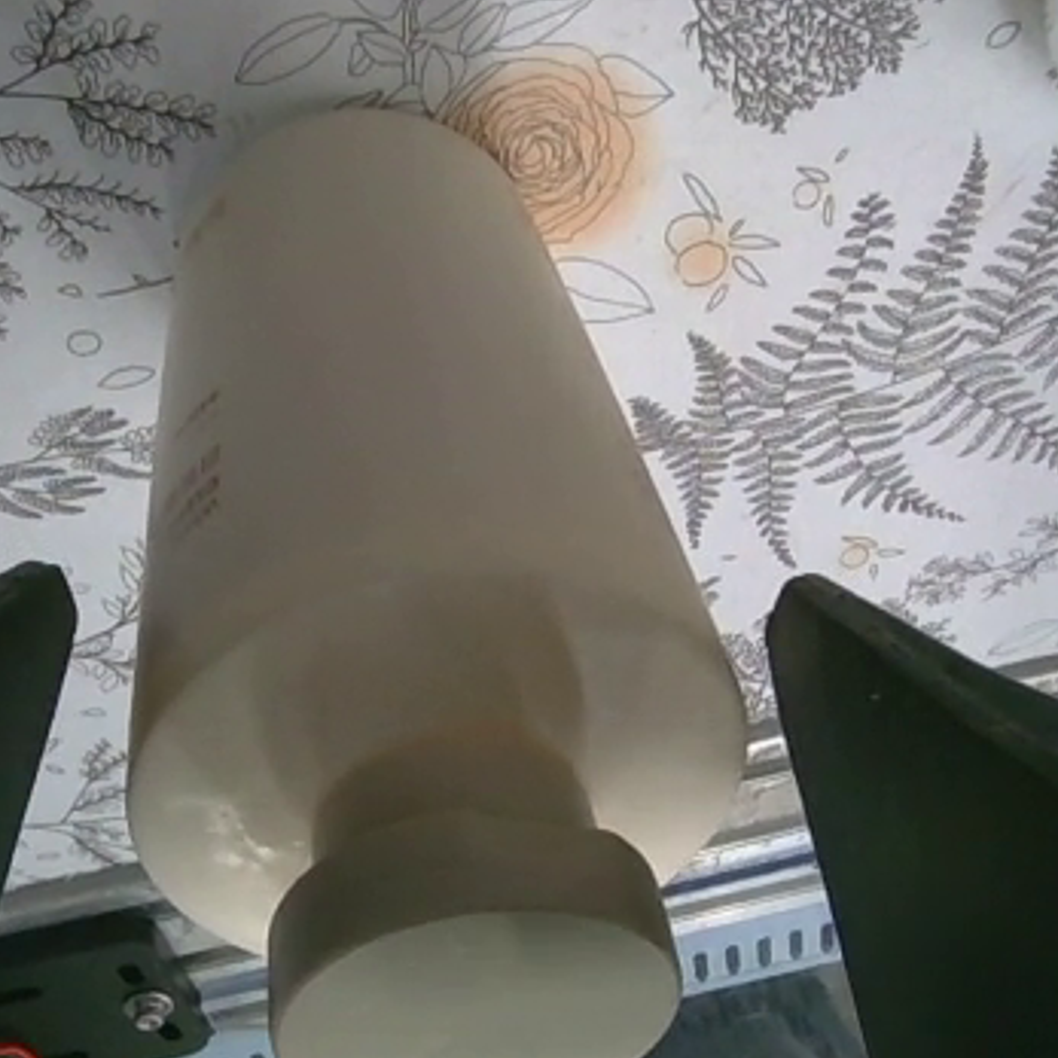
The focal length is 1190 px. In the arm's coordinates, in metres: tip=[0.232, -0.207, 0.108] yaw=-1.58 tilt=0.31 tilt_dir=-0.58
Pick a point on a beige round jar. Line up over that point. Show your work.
Beige round jar: at (428, 702)
Going straight down, the gripper lands at: (406, 590)
Gap right in the picture ≈ -0.003 m
Gap up in the picture ≈ 0.014 m (measured parallel to the ground, though from here the point appears below the landing spot)
Picture right, in the arm's axes = (cos(yaw), sin(yaw)) = (cos(-1.58), sin(-1.58)) = (-0.009, -1.000)
Picture up, in the arm's axes = (-sin(yaw), cos(yaw)) = (1.000, -0.009)
Move = gap right × picture right + gap up × picture up = -0.003 × (-0.009, -1.000) + 0.014 × (1.000, -0.009) = (0.014, 0.003) m
New position = tip + move = (0.232, -0.207) + (0.014, 0.003) = (0.246, -0.204) m
Length of the move = √(0.014² + 0.003²) = 0.014 m
Lined up already (within 0.02 m)? 0.014 < 0.02, so yes
